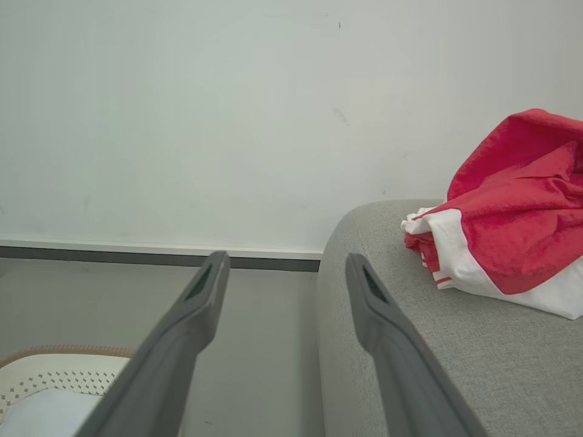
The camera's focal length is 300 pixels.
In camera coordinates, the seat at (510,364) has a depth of 20.9cm.
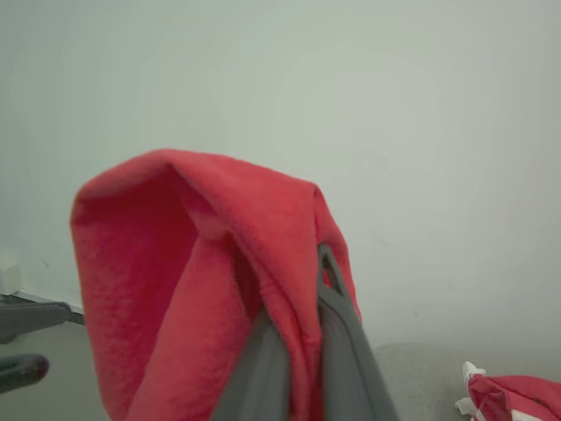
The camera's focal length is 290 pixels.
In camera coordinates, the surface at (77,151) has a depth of 74.6cm.
